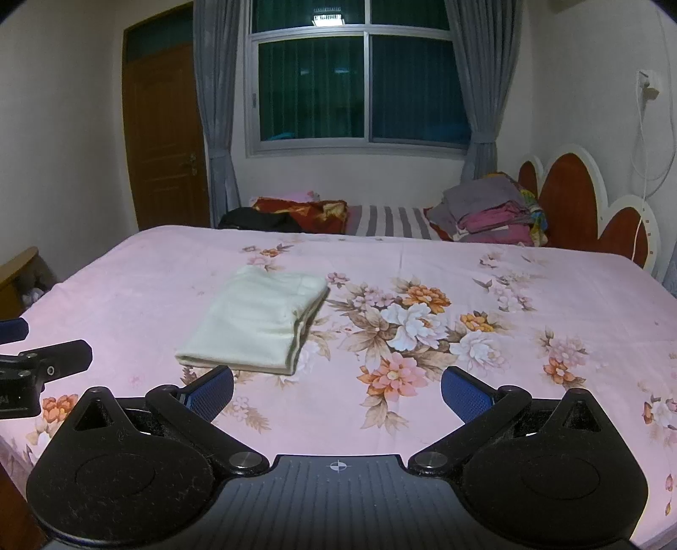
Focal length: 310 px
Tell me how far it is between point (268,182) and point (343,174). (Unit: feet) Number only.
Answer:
1.8
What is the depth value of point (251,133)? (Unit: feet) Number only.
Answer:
6.5
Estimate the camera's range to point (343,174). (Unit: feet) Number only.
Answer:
6.8
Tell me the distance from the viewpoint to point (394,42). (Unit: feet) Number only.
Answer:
5.3
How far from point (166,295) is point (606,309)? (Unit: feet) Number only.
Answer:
3.1
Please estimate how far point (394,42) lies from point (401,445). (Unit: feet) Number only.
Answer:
7.6
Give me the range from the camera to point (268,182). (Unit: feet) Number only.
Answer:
7.0
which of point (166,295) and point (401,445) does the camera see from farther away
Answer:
point (166,295)
